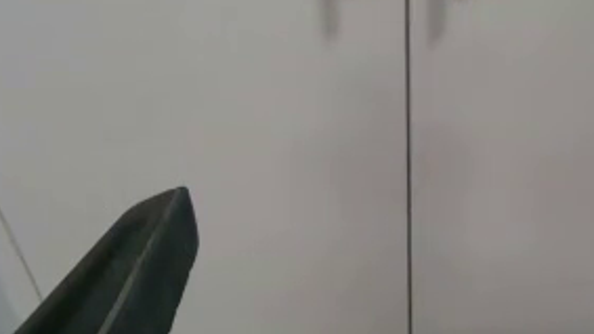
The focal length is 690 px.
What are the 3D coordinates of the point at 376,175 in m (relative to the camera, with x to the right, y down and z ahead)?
(0.072, 0.009, 0.620)

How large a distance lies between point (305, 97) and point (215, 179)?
0.404ft

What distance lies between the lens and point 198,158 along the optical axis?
0.638m

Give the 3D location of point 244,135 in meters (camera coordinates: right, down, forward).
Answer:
(-0.044, -0.025, 0.616)

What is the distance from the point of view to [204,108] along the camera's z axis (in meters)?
0.607

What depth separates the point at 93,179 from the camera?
0.667 metres

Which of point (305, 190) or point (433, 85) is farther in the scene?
point (305, 190)

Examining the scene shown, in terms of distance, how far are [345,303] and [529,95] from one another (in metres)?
0.299

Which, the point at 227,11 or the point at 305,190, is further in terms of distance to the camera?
the point at 305,190

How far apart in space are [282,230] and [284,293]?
85 mm

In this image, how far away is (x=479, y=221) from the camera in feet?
2.071

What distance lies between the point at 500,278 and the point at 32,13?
1.564ft

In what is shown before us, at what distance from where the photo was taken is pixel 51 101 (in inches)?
24.68

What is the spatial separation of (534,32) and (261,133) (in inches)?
9.60

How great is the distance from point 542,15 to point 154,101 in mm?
327

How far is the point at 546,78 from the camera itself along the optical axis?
54.2 cm

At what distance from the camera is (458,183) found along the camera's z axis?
61.1 cm

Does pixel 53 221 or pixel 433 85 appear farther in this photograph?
pixel 53 221

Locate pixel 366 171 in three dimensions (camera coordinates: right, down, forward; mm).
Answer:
(63, 5, 619)

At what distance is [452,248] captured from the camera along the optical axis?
2.146 ft

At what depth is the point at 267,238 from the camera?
0.680 m
